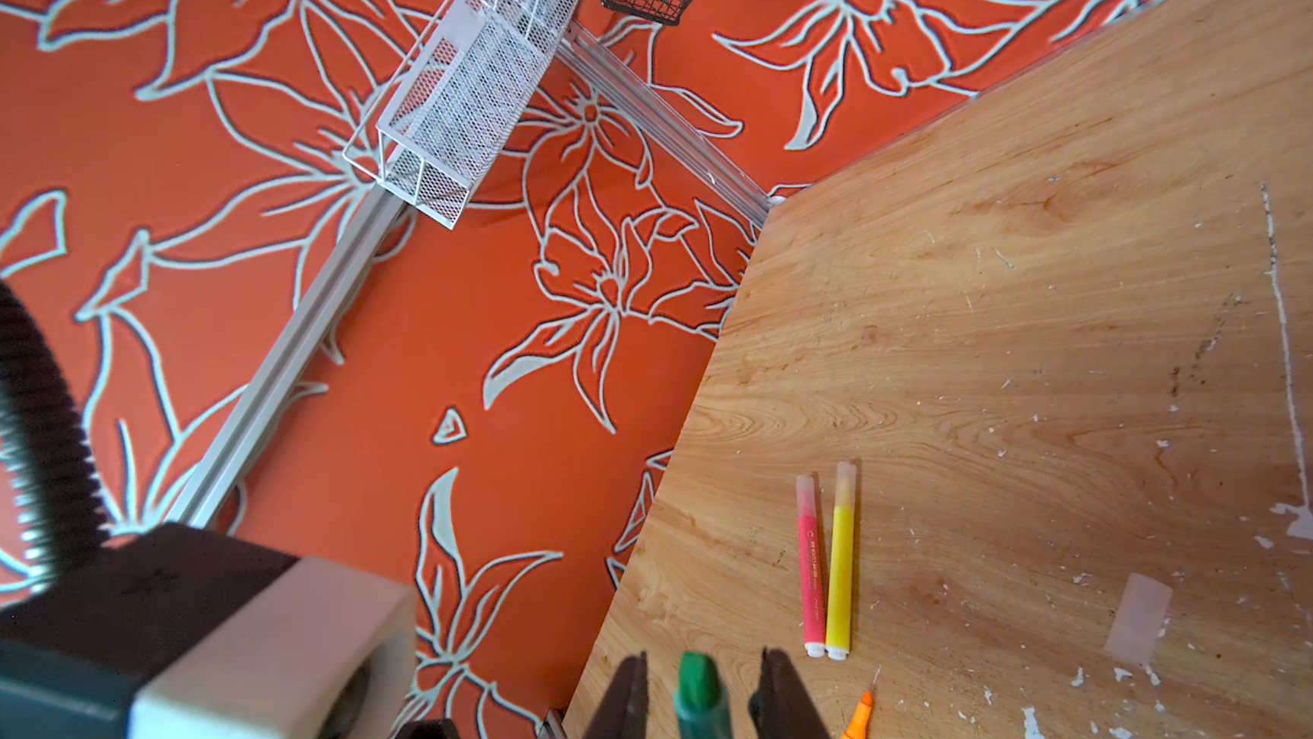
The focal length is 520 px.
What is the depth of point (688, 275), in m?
0.774
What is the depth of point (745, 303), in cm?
71.4
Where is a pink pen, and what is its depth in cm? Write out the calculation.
Position in the image: (809, 560)
Endpoints: (805, 475), (817, 657)
Span in the image = √((817 - 805)² + (657 - 475)²) = 182 px
True span ≈ 13.5 cm
Distance from the camera = focal length · true span / span in the image = 520 · 13.5 / 182 = 38.6 cm
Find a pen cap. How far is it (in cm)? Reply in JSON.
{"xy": [845, 467], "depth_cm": 41.4}
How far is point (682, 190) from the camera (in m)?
0.774
